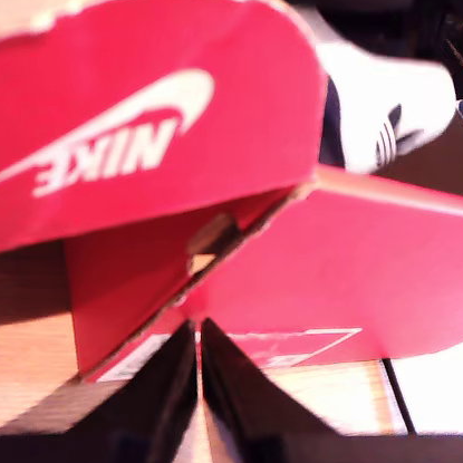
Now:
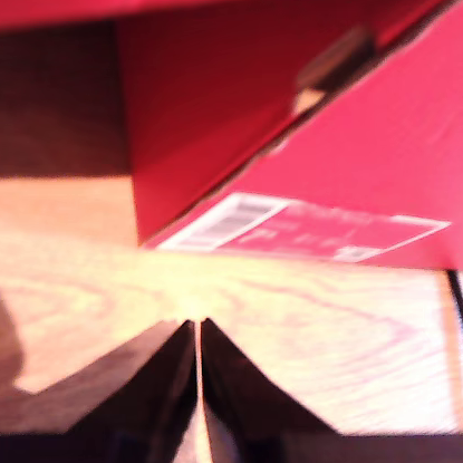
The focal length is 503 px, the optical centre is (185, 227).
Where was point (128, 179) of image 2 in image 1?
[63, 314]
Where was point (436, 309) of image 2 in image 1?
[371, 399]
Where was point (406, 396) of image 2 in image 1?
out of view
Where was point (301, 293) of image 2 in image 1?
hidden
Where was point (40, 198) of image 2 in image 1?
out of view
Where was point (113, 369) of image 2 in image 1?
out of view
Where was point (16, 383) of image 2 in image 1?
out of view
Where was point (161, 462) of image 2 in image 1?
on the gripper
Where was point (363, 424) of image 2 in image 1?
out of view
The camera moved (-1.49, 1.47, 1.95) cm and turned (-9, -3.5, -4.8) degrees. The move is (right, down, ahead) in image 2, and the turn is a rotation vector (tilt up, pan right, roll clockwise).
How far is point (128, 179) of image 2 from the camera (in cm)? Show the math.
Match in image 1: (63, 314)
Lens distortion: small
With the camera's turn undone = (63, 314) rotated by (9, 3.5, 4.8) degrees = (93, 225)
Shift in y = 225 - 179 = 46 px
Pixels from centre = 225 - 227 = -2 px
Depth = (focal length * move down - pixels from centre * move ahead) / shift = (503 * 1.47 - (-2) * 1.95) / 46 = (739.41 - (-3.9)) / 46 = 743.31 / 46 = 16.2 cm
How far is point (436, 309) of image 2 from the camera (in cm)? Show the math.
Match in image 1: (371, 399)
Lens distortion: small
With the camera's turn undone = (371, 399) rotated by (9, 3.5, 4.8) degrees = (386, 333)
Shift in x = 386 - 436 = -50 px
Pixels from centre = 386 - 185 = 201 px
Depth = (focal length * move right - pixels from centre * move ahead) / shift = (503 * (-1.49) - 201 * 1.95) / (-50) = (-749.47 - 391.95) / (-50) = -1141.42 / (-50) = 22.8 cm
